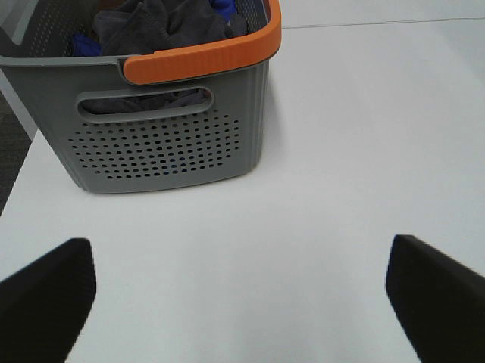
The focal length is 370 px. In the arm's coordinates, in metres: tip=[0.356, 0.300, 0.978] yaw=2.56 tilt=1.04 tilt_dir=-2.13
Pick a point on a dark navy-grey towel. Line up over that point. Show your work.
Dark navy-grey towel: at (155, 26)
Where the gripper would land: below the picture
Gap right in the picture ≈ -0.106 m
Gap up in the picture ≈ 0.376 m
Picture right, in the arm's axes = (cos(yaw), sin(yaw)) = (cos(2.56), sin(2.56)) = (-0.836, 0.549)
Picture up, in the arm's axes = (-sin(yaw), cos(yaw)) = (-0.549, -0.836)
Move = gap right × picture right + gap up × picture up = -0.106 × (-0.836, 0.549) + 0.376 × (-0.549, -0.836) = (-0.118, -0.373) m
Target = tip + move = (0.356, 0.300) + (-0.118, -0.373) = (0.238, -0.073) m
Length of the move = √((-0.118)² + (-0.373)²) = 0.391 m
Lined up before moving (within 0.02 m)? 0.391 ≥ 0.02, so no
